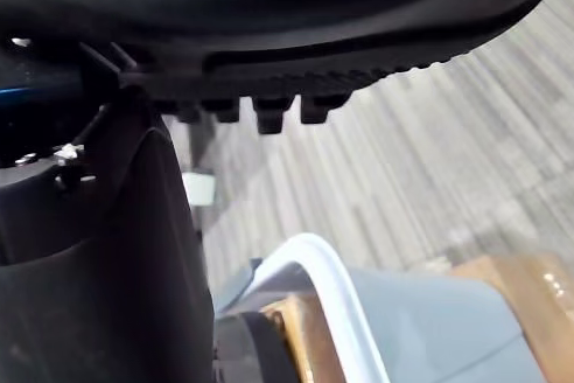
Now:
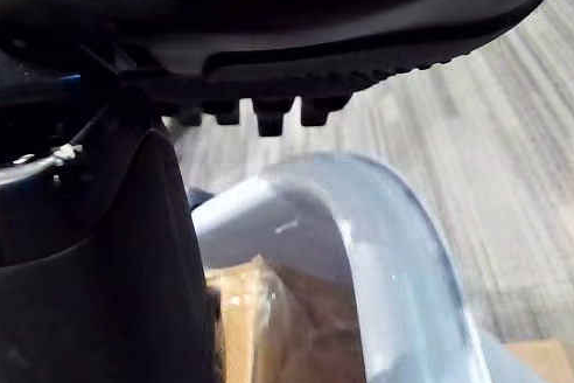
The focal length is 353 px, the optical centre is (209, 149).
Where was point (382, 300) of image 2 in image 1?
[302, 262]
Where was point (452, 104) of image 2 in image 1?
hidden
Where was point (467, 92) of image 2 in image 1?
hidden
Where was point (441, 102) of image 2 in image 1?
hidden
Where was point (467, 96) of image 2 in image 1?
hidden
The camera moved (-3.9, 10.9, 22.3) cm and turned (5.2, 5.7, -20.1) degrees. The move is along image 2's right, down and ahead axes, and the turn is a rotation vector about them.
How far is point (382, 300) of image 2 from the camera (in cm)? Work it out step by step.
Match in image 1: (302, 262)
Lens distortion: small
Corrected for the turn = (302, 262) rotated by (-5.2, -5.7, 20.1) degrees = (218, 316)
Disparity in x = 218 − 382 = -164 px
Pixels from centre = 218 − 209 = 9 px
Depth = (focal length × move right − pixels from centre × move ahead) ÷ disparity = (353 × (-3.9) − 9 × 22.3) ÷ (-164) = (-1376.7 − 200.7) ÷ (-164) = -1577.4 ÷ (-164) = 9.6 cm
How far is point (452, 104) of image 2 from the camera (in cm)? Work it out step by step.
Match in image 1: hidden, so can't triangulate
Depth ≈ 68.5 cm
